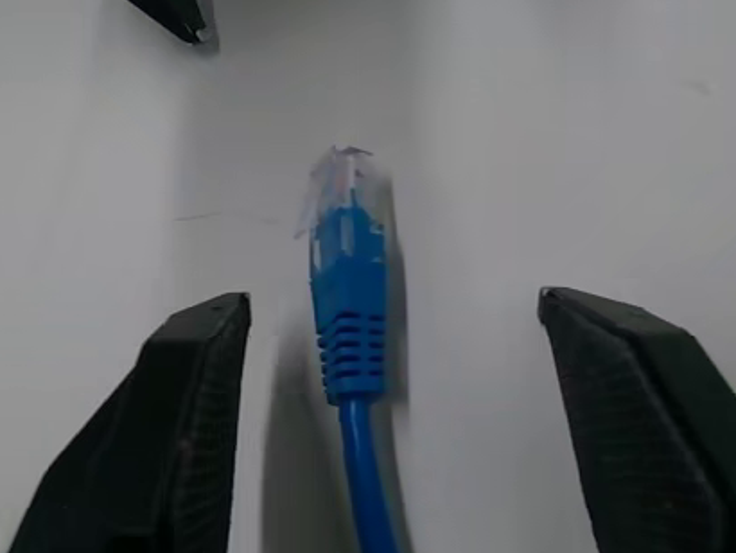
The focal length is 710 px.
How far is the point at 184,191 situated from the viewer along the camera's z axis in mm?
138

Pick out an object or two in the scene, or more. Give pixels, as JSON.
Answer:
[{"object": "cable", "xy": [352, 289]}]

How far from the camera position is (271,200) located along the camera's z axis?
13.2 centimetres

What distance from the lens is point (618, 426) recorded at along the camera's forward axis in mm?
79

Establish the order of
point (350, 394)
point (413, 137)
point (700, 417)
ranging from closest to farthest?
point (700, 417) < point (350, 394) < point (413, 137)

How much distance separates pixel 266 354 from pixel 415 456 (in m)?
0.030

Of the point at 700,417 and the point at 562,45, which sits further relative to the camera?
the point at 562,45

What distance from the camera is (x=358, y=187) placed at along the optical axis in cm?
11.6

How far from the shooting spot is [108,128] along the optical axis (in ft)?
0.486

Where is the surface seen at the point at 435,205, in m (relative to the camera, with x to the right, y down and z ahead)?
(0.012, -0.013, 0.125)

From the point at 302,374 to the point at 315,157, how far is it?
0.042 m

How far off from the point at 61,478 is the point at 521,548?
0.065 m

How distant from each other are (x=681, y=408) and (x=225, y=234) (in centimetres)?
8.7

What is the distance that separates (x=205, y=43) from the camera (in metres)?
0.149

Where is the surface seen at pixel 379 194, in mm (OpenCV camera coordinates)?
(2, -15, 128)

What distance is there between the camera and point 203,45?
0.149 m

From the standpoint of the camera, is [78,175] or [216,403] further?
[78,175]

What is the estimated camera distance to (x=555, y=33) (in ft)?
0.437
